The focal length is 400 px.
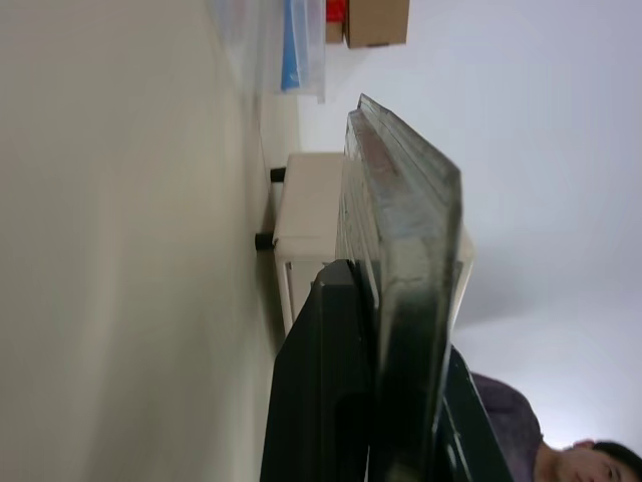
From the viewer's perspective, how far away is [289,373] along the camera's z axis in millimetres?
62

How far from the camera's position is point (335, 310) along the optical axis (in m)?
0.068

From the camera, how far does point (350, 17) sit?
2.011ft

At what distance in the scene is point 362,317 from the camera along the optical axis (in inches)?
2.63

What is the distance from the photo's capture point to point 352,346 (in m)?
0.063

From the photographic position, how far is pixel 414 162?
0.227ft

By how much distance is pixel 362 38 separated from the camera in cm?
63.2
